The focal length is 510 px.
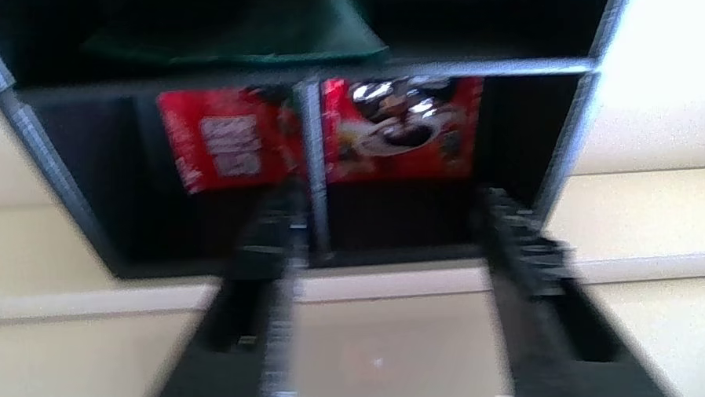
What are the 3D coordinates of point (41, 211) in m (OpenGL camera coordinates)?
(-0.144, -0.006, -0.231)

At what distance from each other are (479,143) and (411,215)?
1.78 inches

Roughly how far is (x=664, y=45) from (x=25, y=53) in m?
0.240

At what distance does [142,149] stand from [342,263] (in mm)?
97

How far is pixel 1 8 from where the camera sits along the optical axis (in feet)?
0.432

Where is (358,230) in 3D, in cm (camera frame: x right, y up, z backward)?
(0.2, -1.3, -20.6)

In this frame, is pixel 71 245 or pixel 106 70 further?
pixel 71 245

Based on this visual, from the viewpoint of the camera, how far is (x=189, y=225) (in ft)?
0.694

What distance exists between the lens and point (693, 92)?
9.22 inches

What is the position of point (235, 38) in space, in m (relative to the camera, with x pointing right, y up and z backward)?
(-0.032, 0.043, -0.138)

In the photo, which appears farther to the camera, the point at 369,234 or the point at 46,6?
the point at 369,234

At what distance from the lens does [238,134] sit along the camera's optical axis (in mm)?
214

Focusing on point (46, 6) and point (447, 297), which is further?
point (447, 297)

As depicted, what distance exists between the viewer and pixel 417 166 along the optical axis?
22.8 centimetres

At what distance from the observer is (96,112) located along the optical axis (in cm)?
17.7

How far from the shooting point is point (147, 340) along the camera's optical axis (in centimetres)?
18.9

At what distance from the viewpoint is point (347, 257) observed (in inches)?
7.77

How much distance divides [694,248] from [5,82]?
0.825ft

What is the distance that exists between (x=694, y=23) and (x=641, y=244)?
0.313 ft

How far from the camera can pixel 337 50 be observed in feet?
0.435

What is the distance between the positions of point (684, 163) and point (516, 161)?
0.112 meters
